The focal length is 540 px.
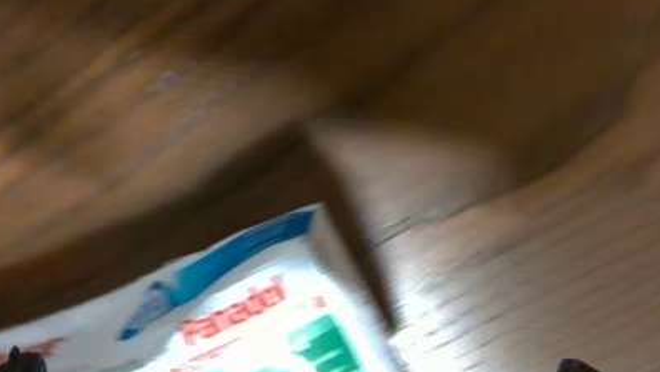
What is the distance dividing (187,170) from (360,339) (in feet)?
0.180

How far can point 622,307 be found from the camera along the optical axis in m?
0.135

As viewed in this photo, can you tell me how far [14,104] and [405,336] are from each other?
0.359ft

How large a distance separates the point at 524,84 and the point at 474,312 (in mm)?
56

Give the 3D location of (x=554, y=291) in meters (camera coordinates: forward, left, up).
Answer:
(0.134, -0.054, -0.026)

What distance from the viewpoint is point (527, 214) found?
12.8 cm

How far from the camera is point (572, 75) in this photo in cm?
11.8

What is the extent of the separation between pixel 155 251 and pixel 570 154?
99 mm

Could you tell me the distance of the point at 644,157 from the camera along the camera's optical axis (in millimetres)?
123

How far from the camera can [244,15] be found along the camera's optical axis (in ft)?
0.375

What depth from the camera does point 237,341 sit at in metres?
0.108

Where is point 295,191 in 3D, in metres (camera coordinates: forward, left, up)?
(0.126, 0.008, -0.001)

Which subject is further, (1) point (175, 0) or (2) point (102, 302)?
(2) point (102, 302)

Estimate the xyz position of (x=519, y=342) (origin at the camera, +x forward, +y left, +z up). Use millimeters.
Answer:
(139, -48, -40)

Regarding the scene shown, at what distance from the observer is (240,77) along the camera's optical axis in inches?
4.65

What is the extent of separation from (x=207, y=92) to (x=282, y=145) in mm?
20

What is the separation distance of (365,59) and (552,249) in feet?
0.207

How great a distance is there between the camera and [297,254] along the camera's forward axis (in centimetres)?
10.3

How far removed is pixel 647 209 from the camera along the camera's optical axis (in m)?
0.127
